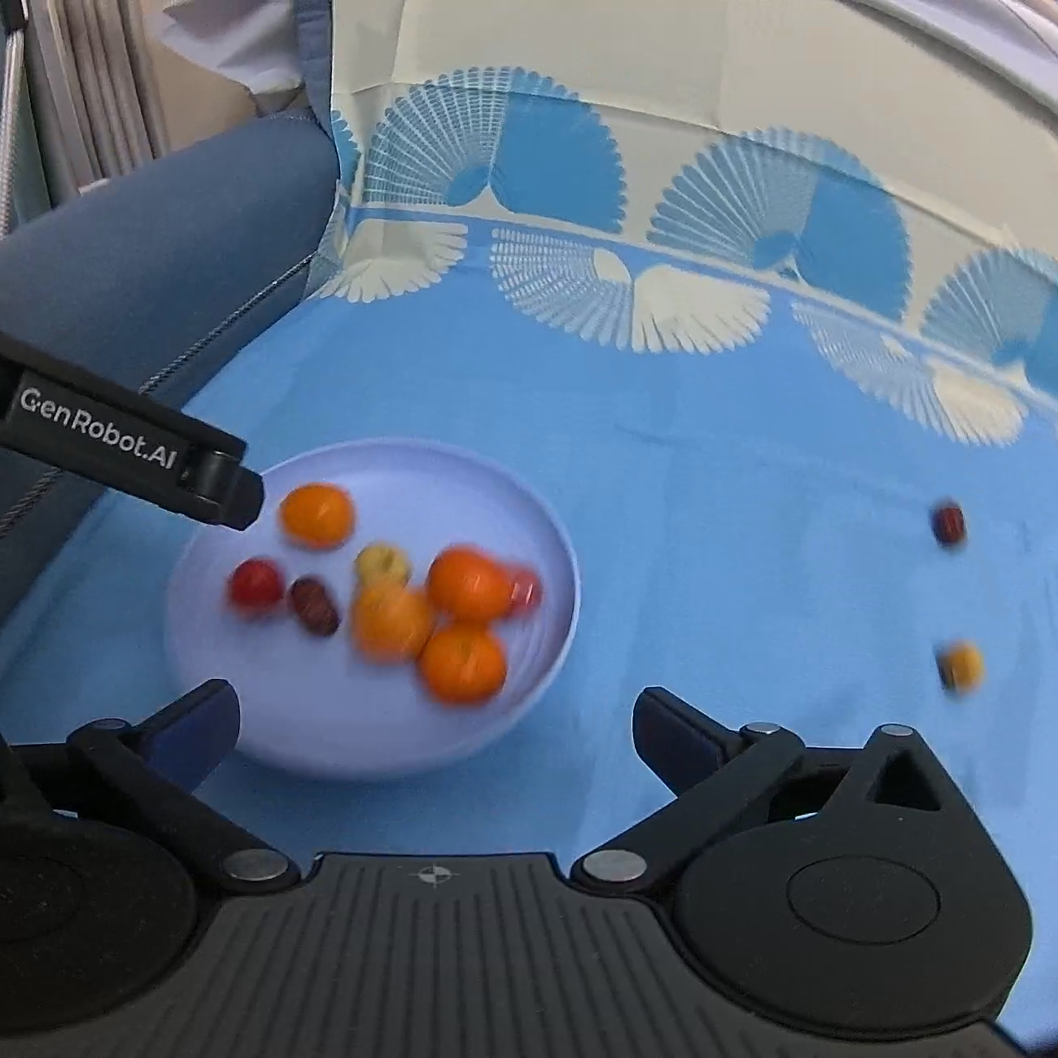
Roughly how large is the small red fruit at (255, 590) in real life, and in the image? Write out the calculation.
Physical size ≈ 2.8 cm
Edge pixels: (255, 558), (255, 617)
Size in the image = 617 − 558 = 59 px
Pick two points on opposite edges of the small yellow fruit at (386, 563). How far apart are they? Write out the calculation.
Physical size ≈ 2.7 cm
Edge pixels: (354, 565), (409, 562)
Size in the image = √((409 − 354)² + (565 − 562)²) = 55 px
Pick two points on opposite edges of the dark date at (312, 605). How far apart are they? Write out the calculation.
Physical size ≈ 3.1 cm
Edge pixels: (300, 577), (327, 636)
Size in the image = √((327 − 300)² + (636 − 577)²) = 65 px
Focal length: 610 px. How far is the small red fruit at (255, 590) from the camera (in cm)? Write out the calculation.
Distance = focal length × physical size ÷ size in the image = 610 × 2.8 ÷ 59 = 28.9 cm
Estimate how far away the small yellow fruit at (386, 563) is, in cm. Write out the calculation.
Distance = focal length × physical size ÷ size in the image = 610 × 2.7 ÷ 55 = 29.9 cm
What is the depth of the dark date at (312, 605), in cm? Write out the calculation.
Distance = focal length × physical size ÷ size in the image = 610 × 3.1 ÷ 65 = 29.1 cm
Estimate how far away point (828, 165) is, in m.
0.396
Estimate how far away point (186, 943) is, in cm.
4.3
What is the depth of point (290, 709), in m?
0.263
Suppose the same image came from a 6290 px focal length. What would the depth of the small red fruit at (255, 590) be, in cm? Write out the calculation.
Distance = focal length × physical size ÷ size in the image = 6290 × 2.8 ÷ 59 = 298.5 cm
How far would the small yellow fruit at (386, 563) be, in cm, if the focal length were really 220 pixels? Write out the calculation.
Distance = focal length × physical size ÷ size in the image = 220 × 2.7 ÷ 55 = 10.8 cm
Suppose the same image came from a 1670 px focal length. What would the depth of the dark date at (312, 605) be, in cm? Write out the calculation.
Distance = focal length × physical size ÷ size in the image = 1670 × 3.1 ÷ 65 = 79.6 cm
